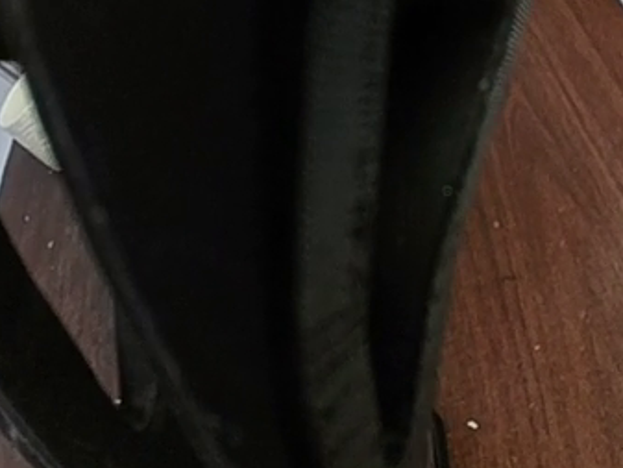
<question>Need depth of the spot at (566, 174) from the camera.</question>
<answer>approximately 30.8 centimetres</answer>
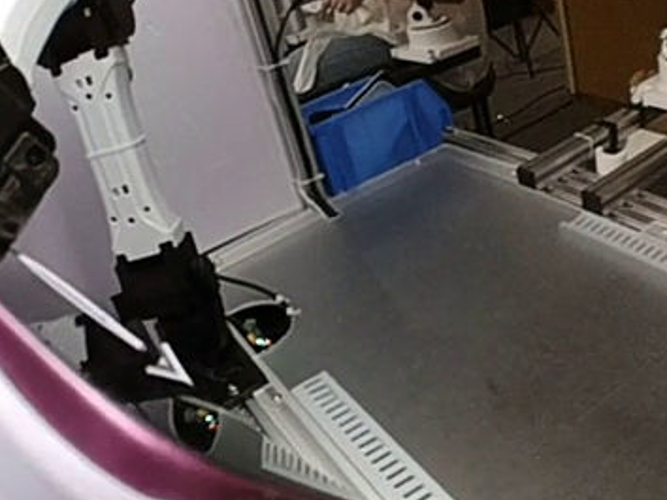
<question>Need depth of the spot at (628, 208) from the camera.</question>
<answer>approximately 70.0 centimetres</answer>
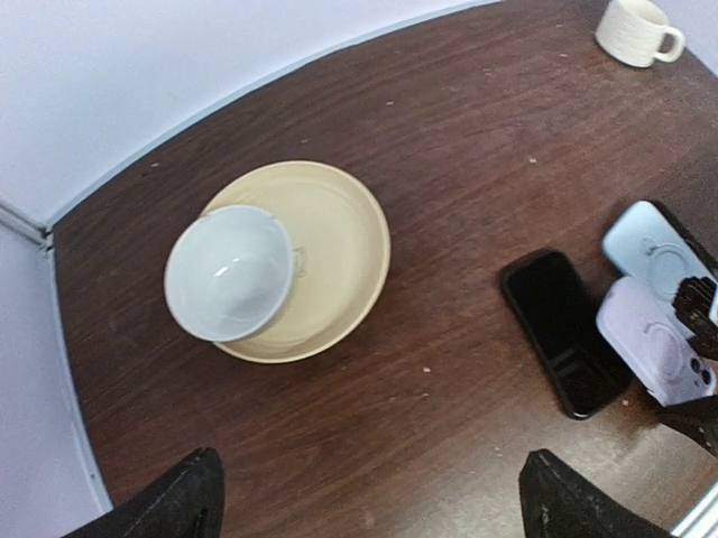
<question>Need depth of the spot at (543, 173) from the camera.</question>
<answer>approximately 36.8 centimetres</answer>
